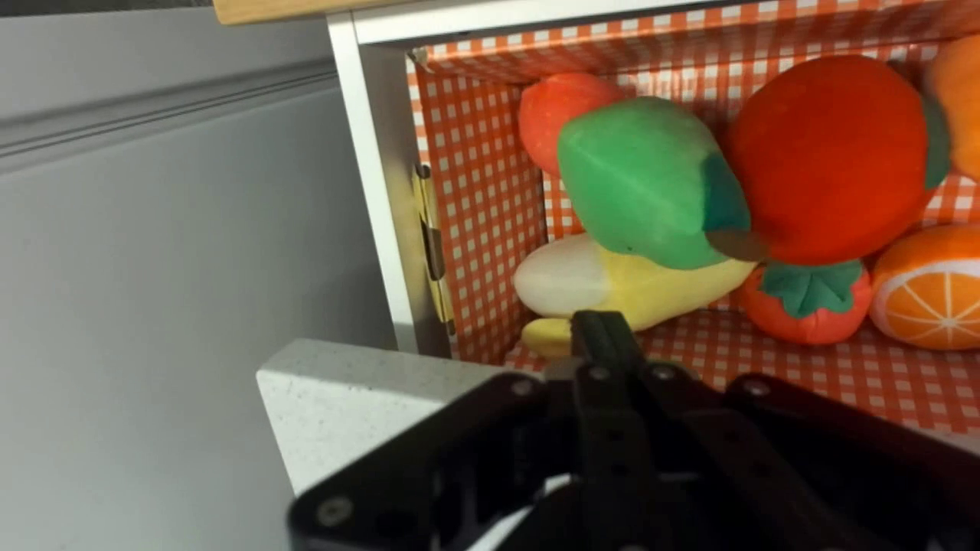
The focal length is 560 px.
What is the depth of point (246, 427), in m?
0.351
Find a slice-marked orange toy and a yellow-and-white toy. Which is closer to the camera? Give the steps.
Slice-marked orange toy: at (938, 294), depth ≈ 23.5 cm
Yellow-and-white toy: at (667, 291), depth ≈ 26.6 cm
Depths: 23.5 < 26.6
Closer: slice-marked orange toy
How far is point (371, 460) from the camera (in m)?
0.098
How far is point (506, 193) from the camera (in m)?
0.293
